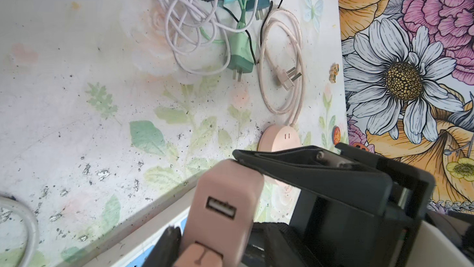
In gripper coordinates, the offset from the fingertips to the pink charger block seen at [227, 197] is 3 millimetres right, 22 millimetres up and 2 millimetres forward.
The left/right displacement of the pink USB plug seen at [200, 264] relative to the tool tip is 7 millimetres left.
